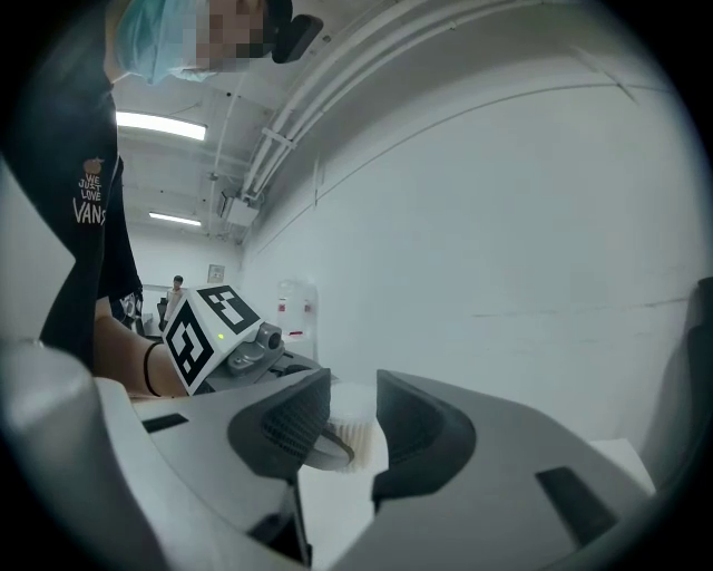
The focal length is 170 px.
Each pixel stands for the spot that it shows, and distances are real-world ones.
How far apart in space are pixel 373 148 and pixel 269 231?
6.661ft

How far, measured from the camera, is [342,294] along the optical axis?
1091 millimetres

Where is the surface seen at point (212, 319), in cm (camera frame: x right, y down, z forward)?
(-11.1, 2.6, 10.7)

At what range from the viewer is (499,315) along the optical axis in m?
0.50

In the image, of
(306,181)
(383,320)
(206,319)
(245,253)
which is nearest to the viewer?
(206,319)

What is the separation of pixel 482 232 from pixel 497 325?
0.36 metres

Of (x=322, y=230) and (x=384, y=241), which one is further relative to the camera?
(x=322, y=230)

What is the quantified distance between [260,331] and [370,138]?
153.7cm

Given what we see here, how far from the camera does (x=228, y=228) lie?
3.38 metres

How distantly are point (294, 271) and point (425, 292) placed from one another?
129.2 centimetres

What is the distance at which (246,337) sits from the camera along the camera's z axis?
133 mm

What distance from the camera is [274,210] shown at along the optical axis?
237.8 cm

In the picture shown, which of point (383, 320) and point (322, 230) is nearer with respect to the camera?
point (383, 320)

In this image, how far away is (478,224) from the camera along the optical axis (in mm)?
578

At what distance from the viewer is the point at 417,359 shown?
0.70m

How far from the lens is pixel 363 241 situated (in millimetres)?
1012

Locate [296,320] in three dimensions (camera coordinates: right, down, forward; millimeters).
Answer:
(-434, 261, 1218)
